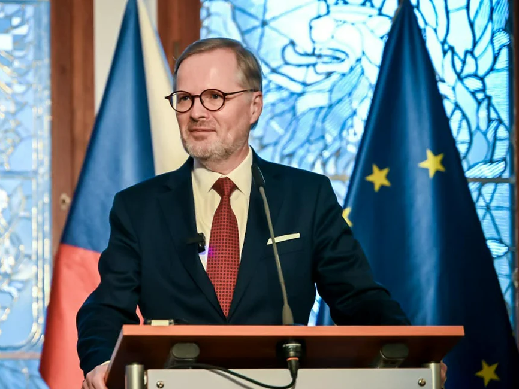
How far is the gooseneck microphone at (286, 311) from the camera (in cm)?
334.2
